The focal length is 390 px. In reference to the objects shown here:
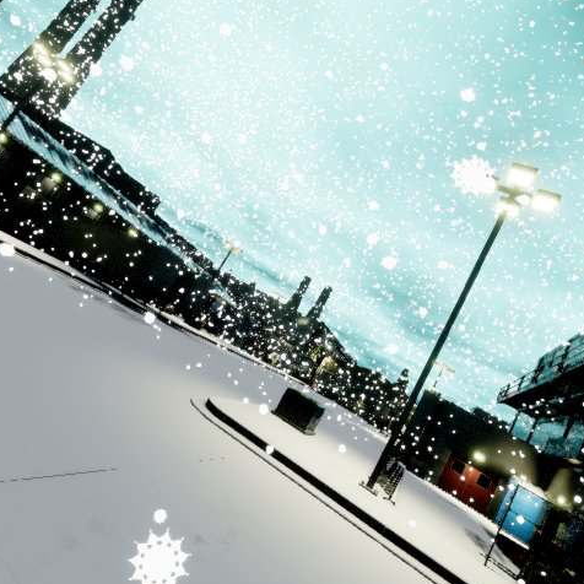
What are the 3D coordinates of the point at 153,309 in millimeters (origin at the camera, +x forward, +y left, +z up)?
(34211, 11954, -1553)

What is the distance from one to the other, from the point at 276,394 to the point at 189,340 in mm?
7445

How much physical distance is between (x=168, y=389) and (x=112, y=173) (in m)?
34.3

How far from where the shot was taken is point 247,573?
13.6 feet

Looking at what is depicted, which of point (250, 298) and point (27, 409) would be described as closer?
point (27, 409)

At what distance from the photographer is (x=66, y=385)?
21.0ft

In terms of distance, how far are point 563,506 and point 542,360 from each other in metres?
23.0

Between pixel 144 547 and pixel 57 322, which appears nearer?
pixel 144 547

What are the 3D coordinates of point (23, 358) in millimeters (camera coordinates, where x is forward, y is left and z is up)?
(6501, 4382, -1095)

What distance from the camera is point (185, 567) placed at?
367 cm

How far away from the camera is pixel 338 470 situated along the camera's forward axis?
1077 cm

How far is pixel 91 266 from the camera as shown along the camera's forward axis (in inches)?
1413

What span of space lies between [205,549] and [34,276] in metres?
15.5

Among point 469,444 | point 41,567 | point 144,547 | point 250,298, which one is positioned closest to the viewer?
point 144,547

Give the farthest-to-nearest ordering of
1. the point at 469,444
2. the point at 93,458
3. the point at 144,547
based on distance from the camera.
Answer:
1. the point at 469,444
2. the point at 93,458
3. the point at 144,547

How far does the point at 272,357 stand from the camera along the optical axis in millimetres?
72716

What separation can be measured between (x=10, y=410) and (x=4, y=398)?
309mm

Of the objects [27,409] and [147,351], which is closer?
[27,409]

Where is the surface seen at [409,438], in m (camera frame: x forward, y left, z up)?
(25.71, -7.67, -9.61)

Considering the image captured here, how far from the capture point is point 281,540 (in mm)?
5333

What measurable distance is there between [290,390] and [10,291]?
9.12 meters

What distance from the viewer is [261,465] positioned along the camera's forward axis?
821 cm

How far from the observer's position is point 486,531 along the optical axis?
56.3ft
